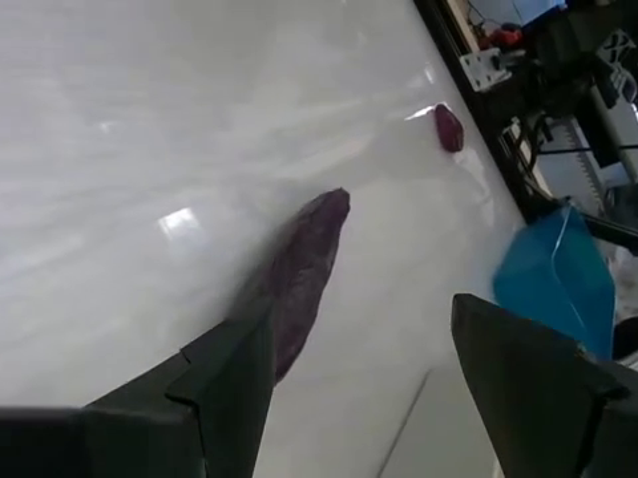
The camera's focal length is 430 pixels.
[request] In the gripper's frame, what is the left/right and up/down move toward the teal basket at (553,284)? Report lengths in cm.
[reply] 20.9 to the right / 12.1 down
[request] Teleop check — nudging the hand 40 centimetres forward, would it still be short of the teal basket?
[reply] No.
